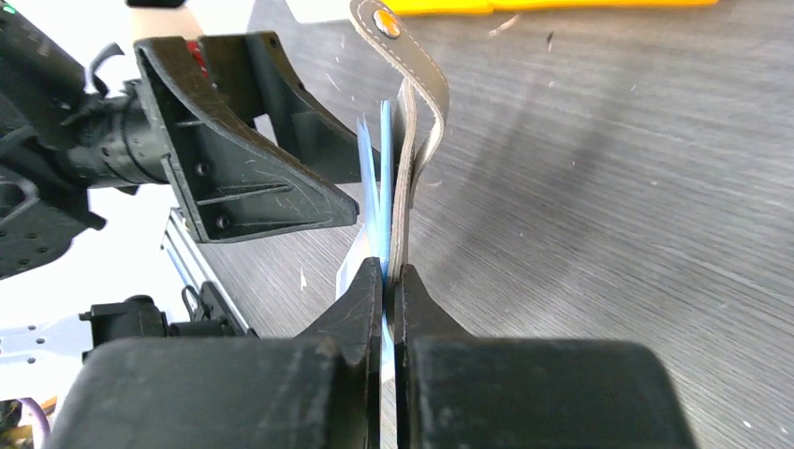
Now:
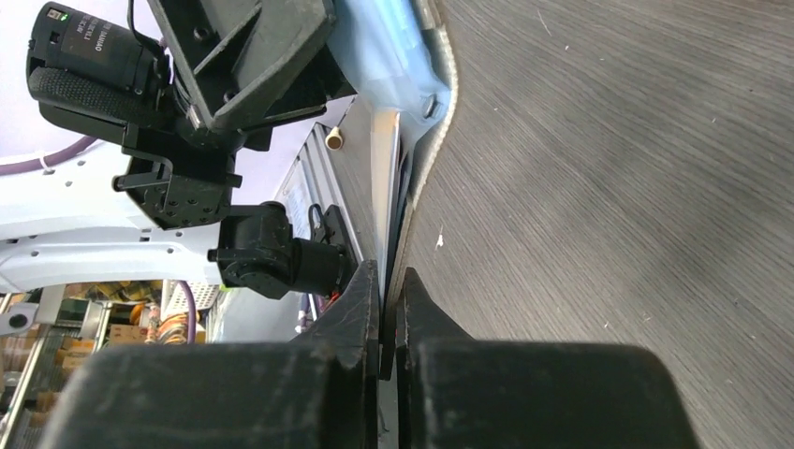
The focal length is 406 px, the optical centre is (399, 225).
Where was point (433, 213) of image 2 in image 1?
[291, 259]
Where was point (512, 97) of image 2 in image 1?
hidden
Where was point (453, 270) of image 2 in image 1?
[319, 302]
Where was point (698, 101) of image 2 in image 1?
hidden
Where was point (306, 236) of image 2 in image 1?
[185, 319]
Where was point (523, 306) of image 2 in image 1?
hidden
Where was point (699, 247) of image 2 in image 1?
[467, 221]
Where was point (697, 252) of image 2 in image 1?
[467, 225]
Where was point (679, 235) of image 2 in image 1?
[454, 217]
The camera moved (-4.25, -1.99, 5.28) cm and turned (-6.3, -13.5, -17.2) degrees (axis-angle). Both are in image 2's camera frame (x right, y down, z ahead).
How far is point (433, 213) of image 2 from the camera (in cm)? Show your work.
Same point in image 1: (291, 259)
Lens distortion: small
With the camera's turn undone = (291, 259) rotated by (6.3, 13.5, 17.2) degrees = (389, 196)
Shift in x = 389 - 433 = -44 px
Pixels from centre = 389 - 399 = -10 px
Depth = (focal length * move right - pixels from centre * move ahead) / shift = (406 * (-4.25) - (-10) * 5.28) / (-44) = (-1725.5 - (-52.8)) / (-44) = -1672.7 / (-44) = 38.0 cm
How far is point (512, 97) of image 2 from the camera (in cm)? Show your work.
Same point in image 1: hidden, so can't triangulate
Depth by eye: about 34.3 cm
